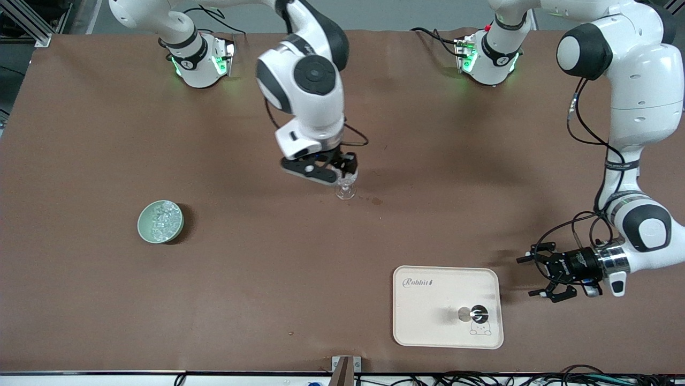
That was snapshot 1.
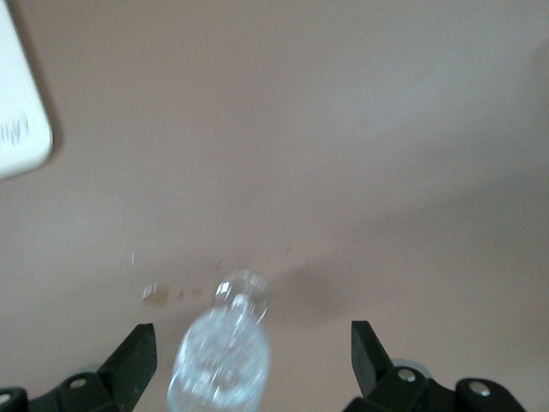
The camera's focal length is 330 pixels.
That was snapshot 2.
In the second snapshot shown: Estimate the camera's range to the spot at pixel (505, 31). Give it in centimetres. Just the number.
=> 39.3
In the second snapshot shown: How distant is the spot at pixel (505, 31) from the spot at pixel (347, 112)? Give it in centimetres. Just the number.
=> 21.1
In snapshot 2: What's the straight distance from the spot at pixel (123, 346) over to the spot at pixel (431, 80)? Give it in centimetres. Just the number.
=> 42.0
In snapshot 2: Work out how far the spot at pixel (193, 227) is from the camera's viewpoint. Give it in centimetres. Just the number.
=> 41.3
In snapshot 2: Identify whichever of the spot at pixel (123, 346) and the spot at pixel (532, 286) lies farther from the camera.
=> spot at pixel (532, 286)
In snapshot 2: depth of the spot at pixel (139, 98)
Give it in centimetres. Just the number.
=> 40.0
